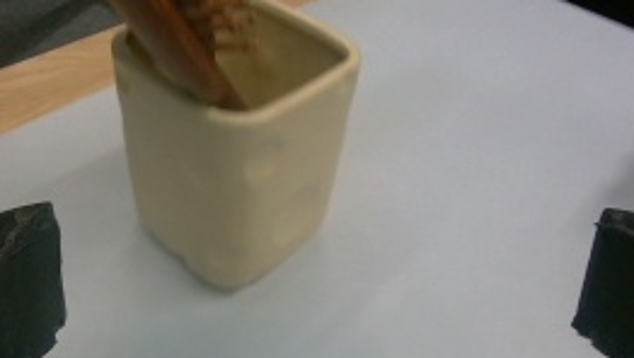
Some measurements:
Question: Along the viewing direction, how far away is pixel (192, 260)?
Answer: Pixel (192, 260) sits about 25.1 cm away.

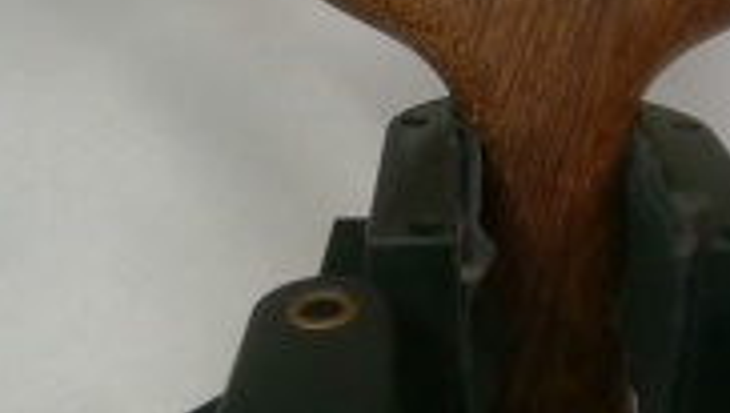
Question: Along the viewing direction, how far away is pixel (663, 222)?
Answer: Pixel (663, 222) sits about 6.8 cm away.

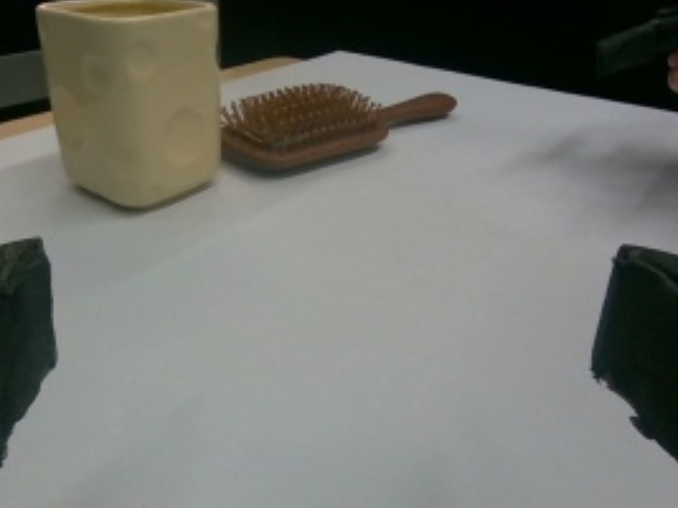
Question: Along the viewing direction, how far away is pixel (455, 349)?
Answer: Pixel (455, 349) sits about 24.1 cm away.

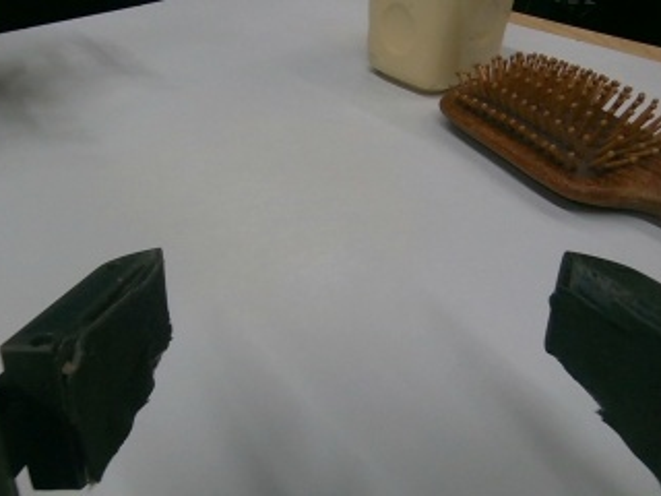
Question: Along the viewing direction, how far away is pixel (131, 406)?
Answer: Pixel (131, 406) sits about 7.4 cm away.

